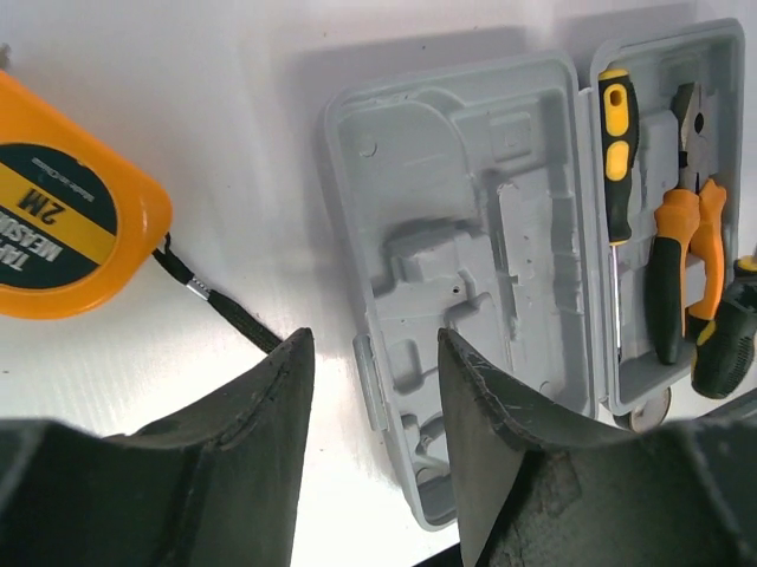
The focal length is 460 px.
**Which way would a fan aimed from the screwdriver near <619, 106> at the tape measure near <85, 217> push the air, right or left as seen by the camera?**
Left.

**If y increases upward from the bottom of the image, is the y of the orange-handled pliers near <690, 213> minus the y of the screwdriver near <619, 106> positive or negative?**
Negative.

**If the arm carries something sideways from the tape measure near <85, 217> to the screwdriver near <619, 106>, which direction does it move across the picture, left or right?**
Right.

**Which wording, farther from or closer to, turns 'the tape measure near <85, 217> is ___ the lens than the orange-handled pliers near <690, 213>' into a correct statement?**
Closer to.

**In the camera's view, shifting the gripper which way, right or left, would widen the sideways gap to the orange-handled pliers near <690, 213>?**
Left.

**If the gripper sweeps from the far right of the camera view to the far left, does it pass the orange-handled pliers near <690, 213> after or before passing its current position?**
Before.

